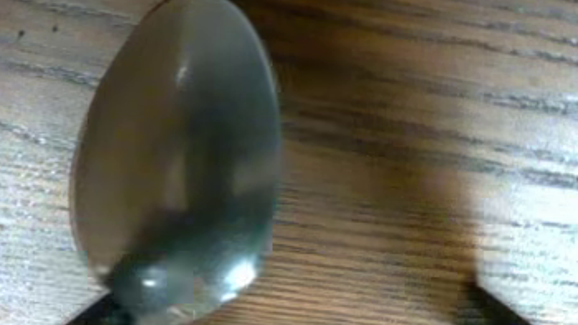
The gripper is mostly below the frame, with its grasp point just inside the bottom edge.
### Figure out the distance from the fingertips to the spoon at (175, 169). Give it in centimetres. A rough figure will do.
4

